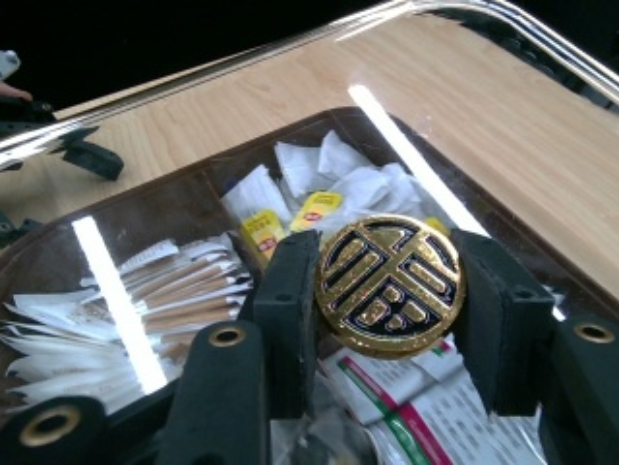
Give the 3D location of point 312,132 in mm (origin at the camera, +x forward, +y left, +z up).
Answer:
(290, -3, 69)

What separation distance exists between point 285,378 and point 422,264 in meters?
0.038

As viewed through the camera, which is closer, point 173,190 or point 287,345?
point 287,345

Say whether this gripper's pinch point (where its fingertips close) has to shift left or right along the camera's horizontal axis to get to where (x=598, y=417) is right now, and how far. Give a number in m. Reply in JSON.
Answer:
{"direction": "right", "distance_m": 0.017}

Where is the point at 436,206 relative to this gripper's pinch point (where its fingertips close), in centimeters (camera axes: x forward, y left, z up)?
(13.8, -5.8, 2.2)

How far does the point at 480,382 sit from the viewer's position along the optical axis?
0.079 meters

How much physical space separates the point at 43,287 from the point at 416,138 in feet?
0.781

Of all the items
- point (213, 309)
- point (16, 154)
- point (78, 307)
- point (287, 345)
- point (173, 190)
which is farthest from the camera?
point (16, 154)

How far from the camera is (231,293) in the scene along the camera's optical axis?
0.739ft

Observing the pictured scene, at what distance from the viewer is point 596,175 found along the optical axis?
312 mm

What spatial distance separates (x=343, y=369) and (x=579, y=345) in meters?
0.138

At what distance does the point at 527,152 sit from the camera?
1.103ft

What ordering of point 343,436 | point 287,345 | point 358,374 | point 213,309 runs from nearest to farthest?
point 287,345 → point 343,436 → point 358,374 → point 213,309

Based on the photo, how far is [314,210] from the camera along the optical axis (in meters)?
0.256

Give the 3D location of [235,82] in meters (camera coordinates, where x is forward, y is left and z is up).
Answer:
(0.440, 0.075, 0.154)

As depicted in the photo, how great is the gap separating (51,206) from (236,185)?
169 mm

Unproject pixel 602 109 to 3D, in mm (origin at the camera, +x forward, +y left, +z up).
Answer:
(362, -269, 113)

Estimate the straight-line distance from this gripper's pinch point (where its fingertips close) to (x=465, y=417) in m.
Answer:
0.100

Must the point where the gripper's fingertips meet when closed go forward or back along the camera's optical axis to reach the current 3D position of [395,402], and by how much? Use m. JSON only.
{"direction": "forward", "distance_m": 0.065}

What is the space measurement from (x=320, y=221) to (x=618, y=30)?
180.6cm

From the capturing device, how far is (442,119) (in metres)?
0.374

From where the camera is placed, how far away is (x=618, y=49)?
1471 millimetres

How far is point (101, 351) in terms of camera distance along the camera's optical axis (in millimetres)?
202

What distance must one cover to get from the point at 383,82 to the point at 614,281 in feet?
0.902

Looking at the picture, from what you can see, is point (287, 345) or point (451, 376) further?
point (451, 376)

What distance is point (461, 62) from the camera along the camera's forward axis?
16.98 inches

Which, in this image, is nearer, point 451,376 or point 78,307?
point 451,376
